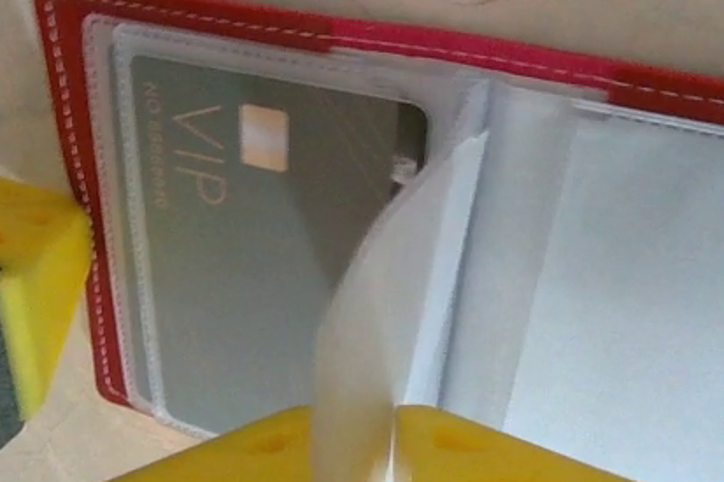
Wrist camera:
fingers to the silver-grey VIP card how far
49 mm

